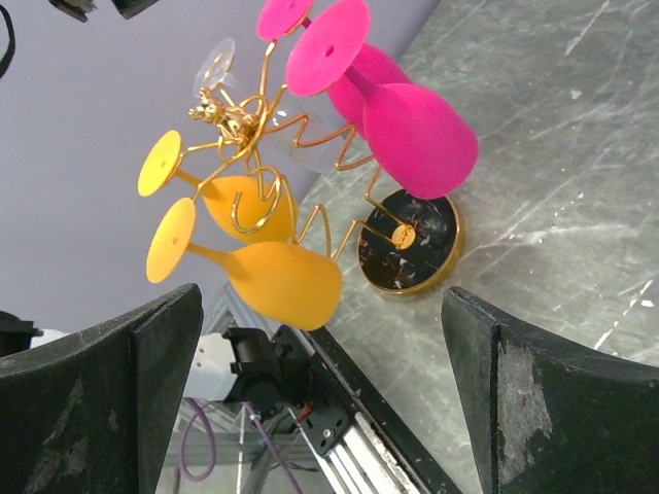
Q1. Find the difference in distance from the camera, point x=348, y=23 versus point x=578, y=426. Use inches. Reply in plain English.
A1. The depth gap between point x=578, y=426 and the farther point x=348, y=23 is 7.8 inches.

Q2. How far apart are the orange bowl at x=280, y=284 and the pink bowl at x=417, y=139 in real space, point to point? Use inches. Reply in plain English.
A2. The 3D distance between the orange bowl at x=280, y=284 and the pink bowl at x=417, y=139 comes to 6.9 inches.

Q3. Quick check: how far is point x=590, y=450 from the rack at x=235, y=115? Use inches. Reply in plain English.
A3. distance from point x=590, y=450 to the rack at x=235, y=115 is roughly 13.1 inches

